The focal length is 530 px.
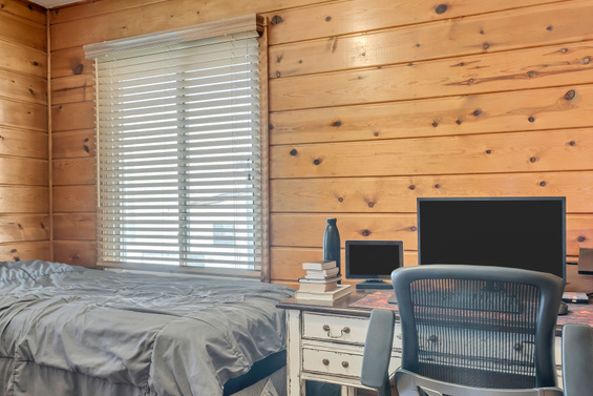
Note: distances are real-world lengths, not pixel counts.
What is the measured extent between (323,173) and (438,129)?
0.61 meters

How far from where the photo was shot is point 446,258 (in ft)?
7.02

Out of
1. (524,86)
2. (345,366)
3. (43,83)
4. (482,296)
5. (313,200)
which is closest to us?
(482,296)

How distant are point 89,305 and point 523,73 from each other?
6.91 feet

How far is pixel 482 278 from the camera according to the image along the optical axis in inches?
53.5

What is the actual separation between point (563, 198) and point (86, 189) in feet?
9.02

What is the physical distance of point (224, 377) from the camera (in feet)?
6.05

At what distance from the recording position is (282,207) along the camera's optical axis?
2861mm

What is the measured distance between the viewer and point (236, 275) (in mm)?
2968

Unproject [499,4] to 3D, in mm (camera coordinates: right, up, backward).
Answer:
(896, 851, -2423)

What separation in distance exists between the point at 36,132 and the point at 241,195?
5.14ft

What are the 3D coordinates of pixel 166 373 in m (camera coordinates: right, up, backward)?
(-0.45, -0.61, -1.80)

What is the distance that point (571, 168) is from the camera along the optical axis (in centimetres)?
228

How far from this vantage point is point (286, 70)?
286 centimetres

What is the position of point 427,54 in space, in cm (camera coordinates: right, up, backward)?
(61, 67, -255)

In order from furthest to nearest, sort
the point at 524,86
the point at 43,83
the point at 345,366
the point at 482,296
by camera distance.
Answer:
the point at 43,83 → the point at 524,86 → the point at 345,366 → the point at 482,296

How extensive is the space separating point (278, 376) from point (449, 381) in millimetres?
1056

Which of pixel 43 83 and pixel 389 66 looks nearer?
pixel 389 66

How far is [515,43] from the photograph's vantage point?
7.83 feet

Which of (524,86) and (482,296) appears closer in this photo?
(482,296)

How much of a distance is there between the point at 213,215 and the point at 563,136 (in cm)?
180

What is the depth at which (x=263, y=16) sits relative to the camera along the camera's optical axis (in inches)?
115

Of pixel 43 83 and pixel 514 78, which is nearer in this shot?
pixel 514 78
